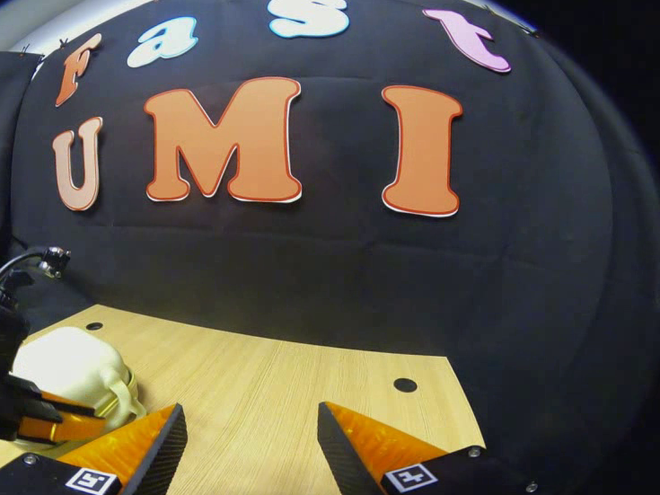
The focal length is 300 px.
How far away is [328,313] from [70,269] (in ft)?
2.763

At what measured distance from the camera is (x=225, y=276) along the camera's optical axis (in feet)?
2.060

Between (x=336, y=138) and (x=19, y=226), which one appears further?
(x=19, y=226)

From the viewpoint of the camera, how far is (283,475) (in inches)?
11.16

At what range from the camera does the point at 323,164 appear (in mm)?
531

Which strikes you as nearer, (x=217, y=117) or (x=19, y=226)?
(x=217, y=117)

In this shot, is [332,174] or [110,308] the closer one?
[332,174]

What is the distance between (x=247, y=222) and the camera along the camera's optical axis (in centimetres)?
57.9

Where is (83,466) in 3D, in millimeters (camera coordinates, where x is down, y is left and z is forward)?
(86, 78, 41)

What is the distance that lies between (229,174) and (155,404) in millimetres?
533

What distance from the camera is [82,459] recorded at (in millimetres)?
45

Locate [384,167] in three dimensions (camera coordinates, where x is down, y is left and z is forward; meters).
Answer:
(-0.171, -0.111, 0.525)

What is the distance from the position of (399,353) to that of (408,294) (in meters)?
0.191

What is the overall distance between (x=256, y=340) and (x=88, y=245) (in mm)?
593

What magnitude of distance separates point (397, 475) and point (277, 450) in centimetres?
39.1

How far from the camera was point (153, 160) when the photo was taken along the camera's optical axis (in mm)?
549

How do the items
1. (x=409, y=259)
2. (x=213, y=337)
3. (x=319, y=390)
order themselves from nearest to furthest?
(x=319, y=390) < (x=409, y=259) < (x=213, y=337)

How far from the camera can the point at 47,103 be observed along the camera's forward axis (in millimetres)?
536

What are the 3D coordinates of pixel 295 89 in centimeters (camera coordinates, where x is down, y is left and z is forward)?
(-35.6, 3.9, 49.1)

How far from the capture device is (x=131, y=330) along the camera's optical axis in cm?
62.0

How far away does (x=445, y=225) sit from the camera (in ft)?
1.795

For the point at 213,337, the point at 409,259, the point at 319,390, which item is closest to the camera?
the point at 319,390

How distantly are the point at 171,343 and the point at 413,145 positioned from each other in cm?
74.4
